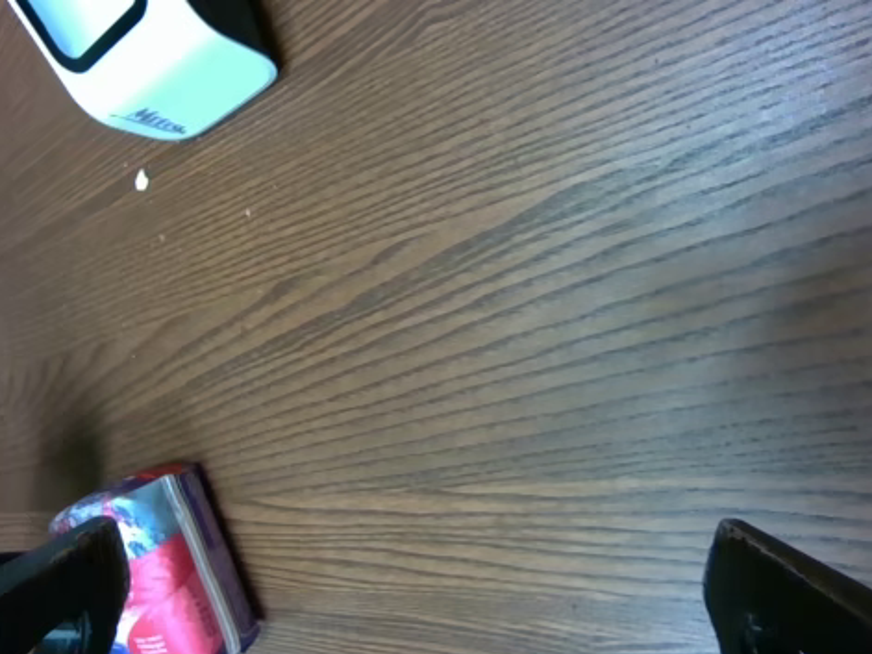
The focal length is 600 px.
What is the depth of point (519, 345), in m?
0.258
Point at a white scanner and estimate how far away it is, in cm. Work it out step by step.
Pixel: (161, 63)
Endpoints: (56, 70), (276, 70)
Apparent size = 276 - 56 = 220 px
Actual size: about 10.1 cm
Distance = focal length * actual size / apparent size = 600 * 10.1 / 220 = 27.5 cm
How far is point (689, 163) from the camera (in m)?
0.212
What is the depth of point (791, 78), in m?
0.192
